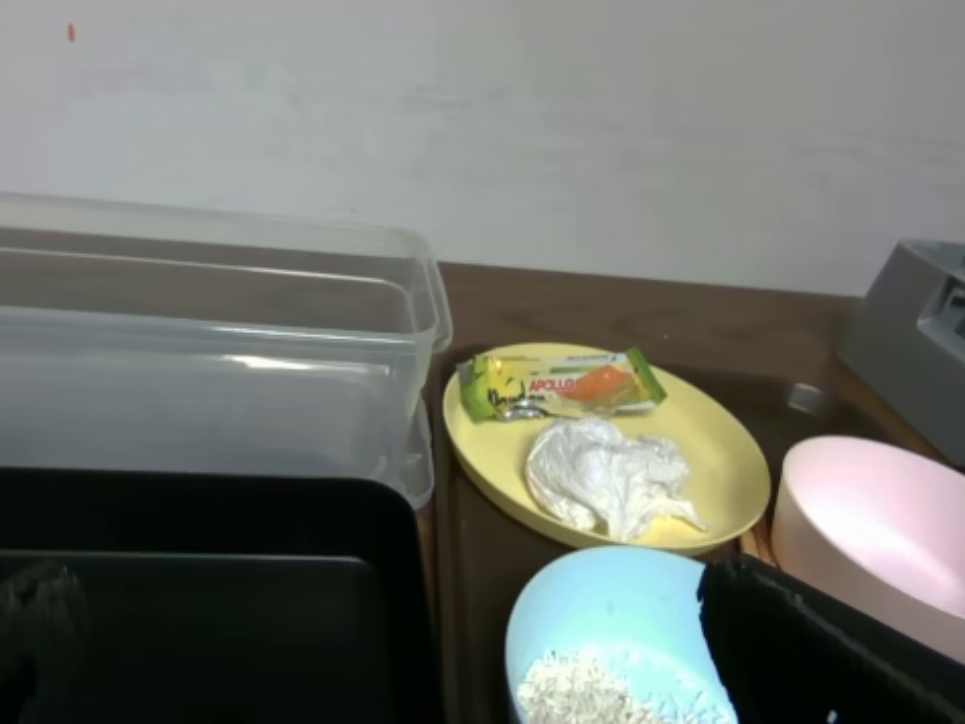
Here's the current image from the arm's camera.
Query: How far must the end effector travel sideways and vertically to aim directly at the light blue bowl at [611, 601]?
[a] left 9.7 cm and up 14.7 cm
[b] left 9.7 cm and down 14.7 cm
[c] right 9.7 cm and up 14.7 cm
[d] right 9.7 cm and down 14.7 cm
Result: [d]
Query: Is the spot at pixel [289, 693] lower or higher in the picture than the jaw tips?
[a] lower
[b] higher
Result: [a]
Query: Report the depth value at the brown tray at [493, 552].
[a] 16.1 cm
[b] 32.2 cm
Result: [b]
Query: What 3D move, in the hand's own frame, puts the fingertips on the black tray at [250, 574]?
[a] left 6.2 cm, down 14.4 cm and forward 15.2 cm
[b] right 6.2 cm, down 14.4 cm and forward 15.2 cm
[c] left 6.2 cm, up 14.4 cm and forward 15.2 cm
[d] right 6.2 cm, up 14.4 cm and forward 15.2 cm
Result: [a]
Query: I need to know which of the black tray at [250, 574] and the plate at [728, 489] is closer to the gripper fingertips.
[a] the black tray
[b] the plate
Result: [a]
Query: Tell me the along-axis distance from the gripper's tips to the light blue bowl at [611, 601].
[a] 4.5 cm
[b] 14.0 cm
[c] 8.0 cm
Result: [b]
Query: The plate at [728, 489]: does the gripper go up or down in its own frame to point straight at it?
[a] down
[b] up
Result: [a]
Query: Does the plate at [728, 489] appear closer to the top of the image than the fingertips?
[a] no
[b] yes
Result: [b]
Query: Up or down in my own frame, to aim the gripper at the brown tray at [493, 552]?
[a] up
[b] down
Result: [b]
